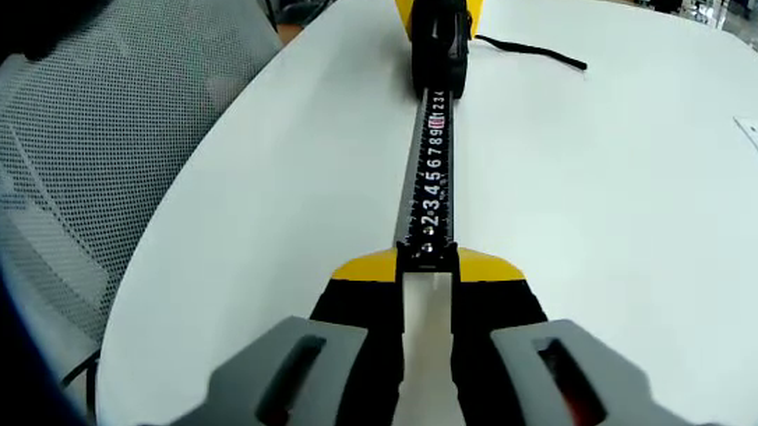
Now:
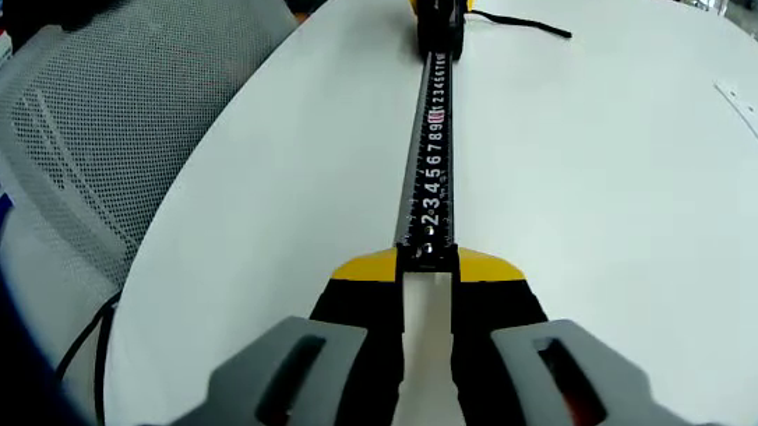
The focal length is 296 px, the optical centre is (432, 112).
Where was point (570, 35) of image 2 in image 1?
[585, 66]
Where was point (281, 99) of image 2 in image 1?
[258, 138]
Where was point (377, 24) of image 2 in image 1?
[369, 47]
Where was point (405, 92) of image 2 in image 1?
[398, 136]
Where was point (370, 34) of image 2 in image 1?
[361, 58]
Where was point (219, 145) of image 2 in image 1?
[192, 190]
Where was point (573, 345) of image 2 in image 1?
on the gripper
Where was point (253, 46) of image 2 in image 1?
[234, 69]
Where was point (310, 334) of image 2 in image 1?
on the gripper
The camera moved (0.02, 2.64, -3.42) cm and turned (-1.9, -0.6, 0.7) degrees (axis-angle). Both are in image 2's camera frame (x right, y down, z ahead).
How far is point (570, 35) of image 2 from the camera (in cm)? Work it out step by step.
Same point in image 1: (585, 66)
Lens distortion: too large to triangulate
Estimated depth: about 32.2 cm
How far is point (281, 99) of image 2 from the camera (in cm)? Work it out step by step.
Same point in image 1: (258, 138)
Lens distortion: too large to triangulate
Estimated depth: about 24.4 cm
